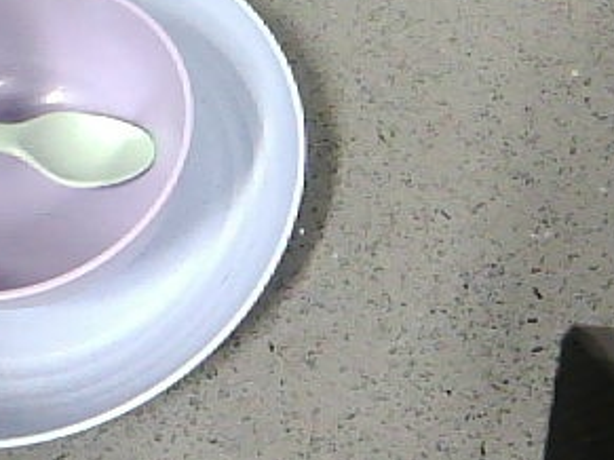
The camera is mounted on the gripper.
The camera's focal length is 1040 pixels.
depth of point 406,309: 39 centimeters
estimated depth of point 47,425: 36 centimeters
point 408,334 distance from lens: 39 centimeters
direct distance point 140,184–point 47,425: 10 centimeters
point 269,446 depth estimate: 38 centimeters
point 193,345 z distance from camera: 37 centimeters
